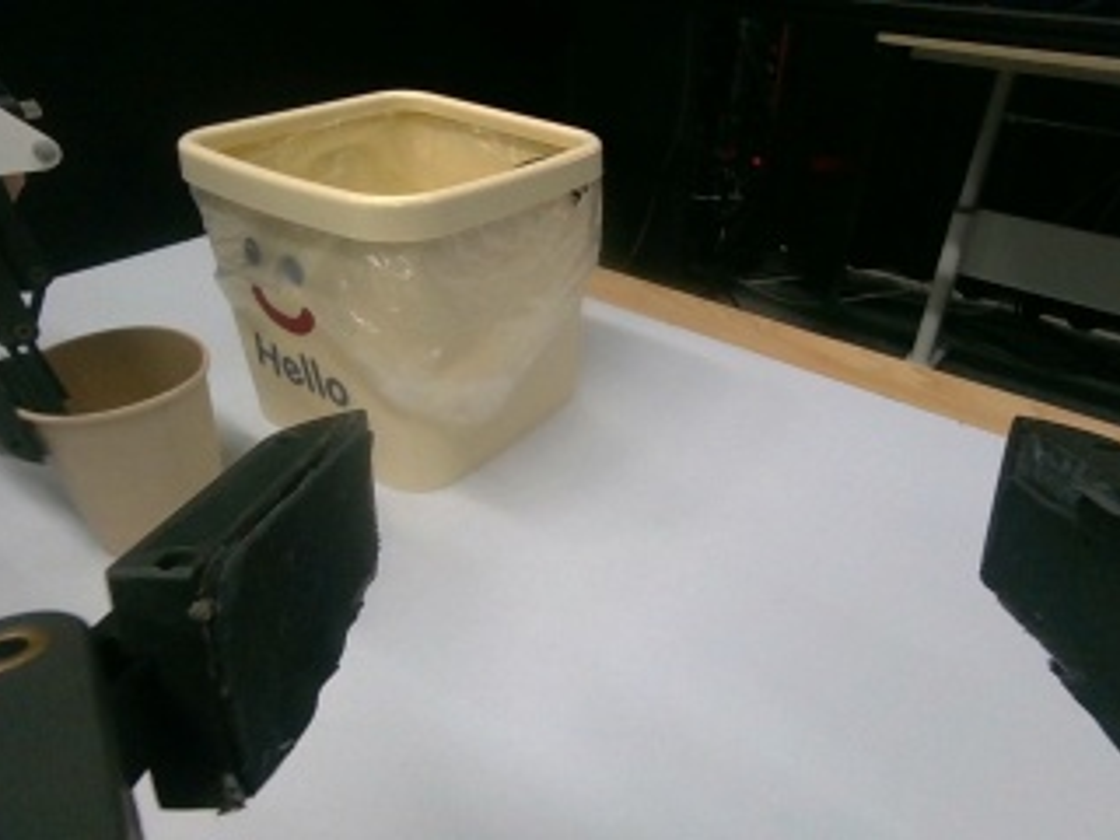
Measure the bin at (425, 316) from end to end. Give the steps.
Physical size ~ 18.0 cm
Edges: (222, 290), (586, 290)
Size in the image = 586 - 222 = 364 px
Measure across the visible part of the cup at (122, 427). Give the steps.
Physical size ~ 6.3 cm
Edges: (57, 467), (204, 379)
Size in the image = sqrt((204 - 57)**2 + (467 - 379)**2) = 171 px
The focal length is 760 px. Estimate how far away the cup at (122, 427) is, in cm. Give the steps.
Distance = focal length * physical size / size in the image = 760 * 6.3 / 171 = 28.0 cm
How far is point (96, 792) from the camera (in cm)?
4.7
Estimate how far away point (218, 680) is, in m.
0.06
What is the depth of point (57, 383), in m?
0.30
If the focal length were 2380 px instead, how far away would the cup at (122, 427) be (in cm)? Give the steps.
Distance = focal length * physical size / size in the image = 2380 * 6.3 / 171 = 87.7 cm
